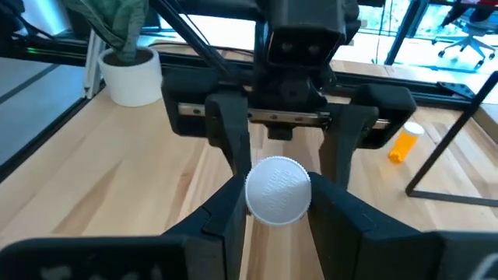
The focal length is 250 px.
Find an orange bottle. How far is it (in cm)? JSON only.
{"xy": [412, 131], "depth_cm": 34.8}
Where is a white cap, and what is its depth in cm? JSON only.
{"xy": [277, 180], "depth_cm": 9.5}
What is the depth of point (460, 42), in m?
2.90
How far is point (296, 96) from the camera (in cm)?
18.7
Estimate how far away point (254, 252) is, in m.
0.27
